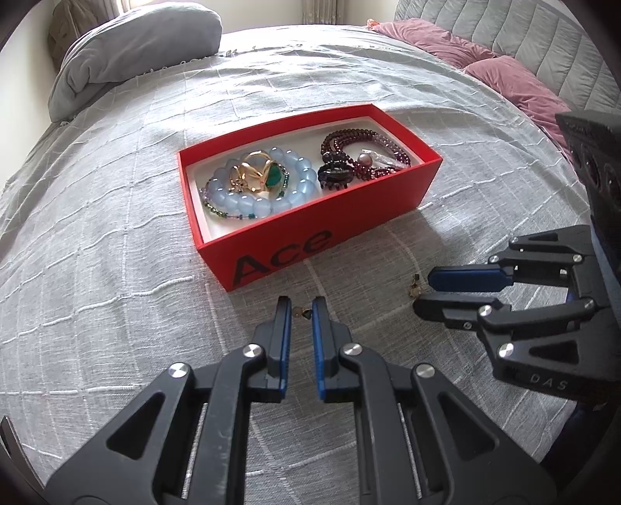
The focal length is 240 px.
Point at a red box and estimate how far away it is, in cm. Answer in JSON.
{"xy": [272, 242], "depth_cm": 13.2}
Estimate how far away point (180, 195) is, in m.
0.203
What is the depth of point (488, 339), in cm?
7.5
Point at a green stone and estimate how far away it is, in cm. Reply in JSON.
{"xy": [274, 174], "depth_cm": 14.8}
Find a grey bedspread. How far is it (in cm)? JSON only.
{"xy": [108, 295], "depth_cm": 14.5}
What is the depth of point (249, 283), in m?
0.157
